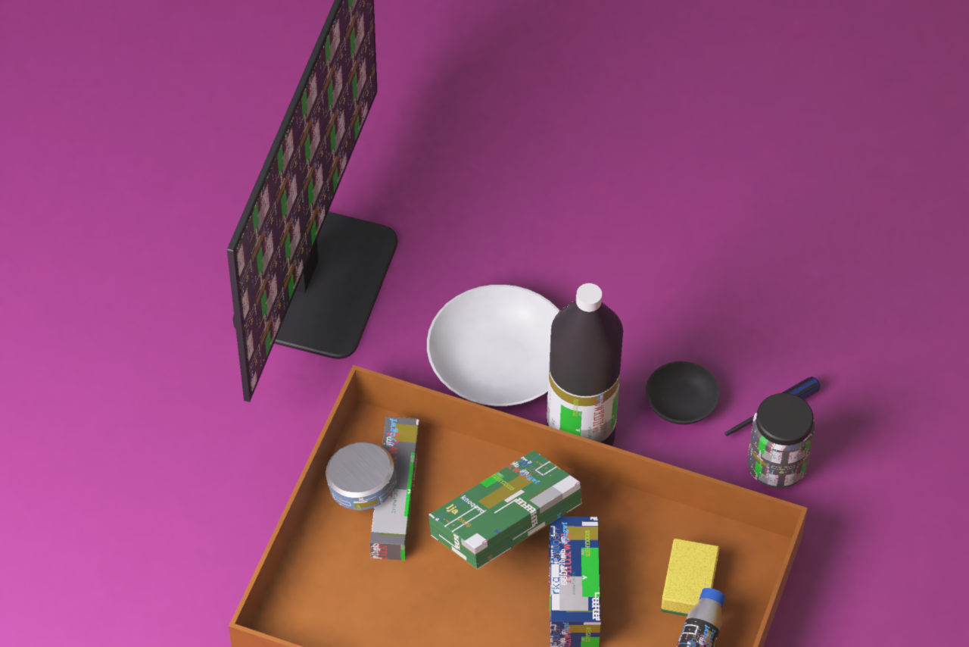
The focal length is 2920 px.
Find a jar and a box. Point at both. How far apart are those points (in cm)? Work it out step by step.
Jar: at (780, 440), depth ≈ 359.7 cm
Box: at (574, 582), depth ≈ 353.1 cm
Gap across the image ≈ 30.6 cm
Depth gap = 359.7 - 353.1 = 6.6 cm
Straight-line distance = sqrt(gap across the image^2 + depth gap^2) = sqrt(30.6^2 + 6.6^2) = 31.3 cm
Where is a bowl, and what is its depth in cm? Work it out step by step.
Location: (682, 392)
Edges: (646, 393), (718, 393)
Size in the image = 718 - 646 = 72 px
True size ≈ 9.3 cm
Depth = focal length * true size / size in the image = 2920 * 9.3 / 72 = 377.2 cm
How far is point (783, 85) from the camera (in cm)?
406.1
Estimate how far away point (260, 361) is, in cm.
364.4
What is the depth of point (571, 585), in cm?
352.8
